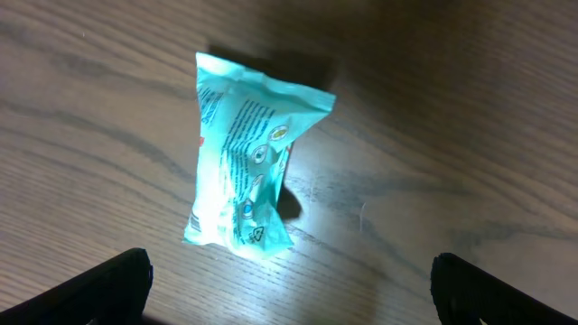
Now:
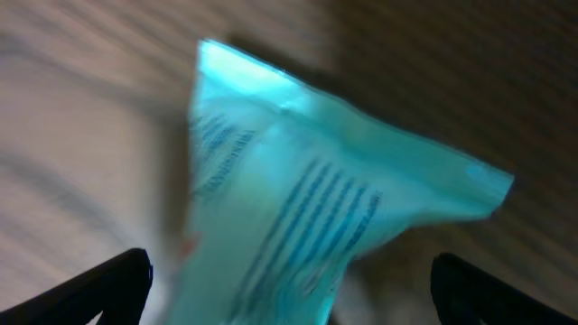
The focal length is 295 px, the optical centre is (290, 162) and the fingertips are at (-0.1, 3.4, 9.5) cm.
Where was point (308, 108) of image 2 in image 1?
[247, 79]
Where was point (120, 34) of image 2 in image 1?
[155, 54]
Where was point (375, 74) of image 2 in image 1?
[287, 56]
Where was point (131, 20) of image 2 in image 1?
[158, 46]
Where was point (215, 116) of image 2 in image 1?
[206, 88]
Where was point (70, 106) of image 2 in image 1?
[135, 96]
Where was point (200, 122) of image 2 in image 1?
[200, 92]
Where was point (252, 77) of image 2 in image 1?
[221, 67]
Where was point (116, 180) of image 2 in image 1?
[165, 132]
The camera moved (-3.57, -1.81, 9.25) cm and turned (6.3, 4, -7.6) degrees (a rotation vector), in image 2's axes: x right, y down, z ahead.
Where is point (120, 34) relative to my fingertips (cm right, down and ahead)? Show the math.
Same point in image 1: (155, 54)
Lens distortion: small
With the camera's turn undone = (155, 54) rotated by (-6.3, -4, 7.6) degrees = (148, 69)
Parallax in y = 69 − 34 = 35 px
Pixels from centre = 69 − 162 = -93 px
Depth = (focal length × move down − pixels from centre × move ahead) / parallax = (295 × (-1.81) − (-93) × 9.25) / 35 = (-533.95 − (-860.25)) / 35 = 326.3 / 35 = 9.3 cm
Right of the camera = (x − centre x) × depth / focal length = (120 − 290) × 9.3 / 295 = -5.4 cm
Down from the camera = (y − centre y) × depth / focal length = (34 − 162) × 9.3 / 295 = -4.0 cm
From the fingertips = (right, down, depth) − fingertips = (-5.4, -4.0, 9.3) − (-0.1, 3.4, 9.5) = (-5.3, -7.4, -0.2) cm
Would the fingertips close on that exact spot? no
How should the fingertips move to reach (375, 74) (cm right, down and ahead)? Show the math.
Same point in image 1: (287, 56)
Lens distortion: small
With the camera's turn undone = (287, 56) rotated by (-6.3, -4, 7.6) degrees = (278, 90)
Parallax in x = 278 − 375 = -97 px
Pixels from centre = 278 − 290 = -12 px
Depth = (focal length × move right − pixels from centre × move ahead) / parallax = (295 × (-3.57) − (-12) × 9.25) / (-97) = (-1053.15 − (-111)) / (-97) = -942.15 / (-97) = 9.7 cm
Right of the camera = (x − centre x) × depth / focal length = (375 − 290) × 9.7 / 295 = 2.8 cm
Down from the camera = (y − centre y) × depth / focal length = (74 − 162) × 9.7 / 295 = -2.9 cm
From the fingertips = (right, down, depth) − fingertips = (2.8, -2.9, 9.7) − (-0.1, 3.4, 9.5) = (2.9, -6.3, 0.2) cm
Would the fingertips close on that exact spot? no
